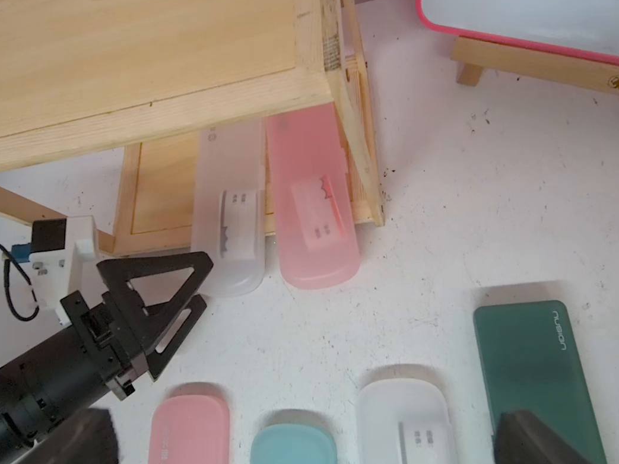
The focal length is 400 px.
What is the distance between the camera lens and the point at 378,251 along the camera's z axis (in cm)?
39.5

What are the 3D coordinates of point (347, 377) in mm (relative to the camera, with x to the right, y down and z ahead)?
(34, 121, 370)

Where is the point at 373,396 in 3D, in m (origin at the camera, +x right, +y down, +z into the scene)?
(0.055, 0.131, 0.351)

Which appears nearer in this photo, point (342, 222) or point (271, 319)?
point (342, 222)

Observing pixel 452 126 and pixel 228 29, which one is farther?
pixel 452 126

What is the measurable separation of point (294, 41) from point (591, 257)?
0.305m

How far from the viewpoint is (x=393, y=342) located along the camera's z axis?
0.368 metres

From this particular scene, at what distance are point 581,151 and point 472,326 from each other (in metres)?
0.188

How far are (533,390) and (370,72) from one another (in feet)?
1.105

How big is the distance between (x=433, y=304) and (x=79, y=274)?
12.03 inches

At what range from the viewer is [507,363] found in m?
0.318

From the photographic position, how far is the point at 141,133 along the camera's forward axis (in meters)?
0.232

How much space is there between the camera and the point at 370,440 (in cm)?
33.9

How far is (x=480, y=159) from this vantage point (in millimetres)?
393

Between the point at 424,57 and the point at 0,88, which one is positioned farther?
the point at 424,57

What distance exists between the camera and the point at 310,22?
0.727ft

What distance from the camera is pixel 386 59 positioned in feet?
1.497

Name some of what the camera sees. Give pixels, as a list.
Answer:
- frosted clear pencil case [229, 220]
